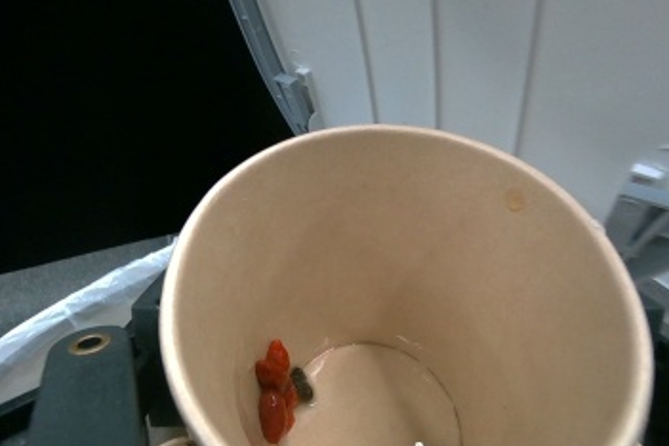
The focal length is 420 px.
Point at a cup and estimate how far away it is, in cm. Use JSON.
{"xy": [467, 286], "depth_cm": 11.2}
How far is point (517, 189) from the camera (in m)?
0.087
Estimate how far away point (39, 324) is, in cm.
16.9
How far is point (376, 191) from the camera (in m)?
0.105
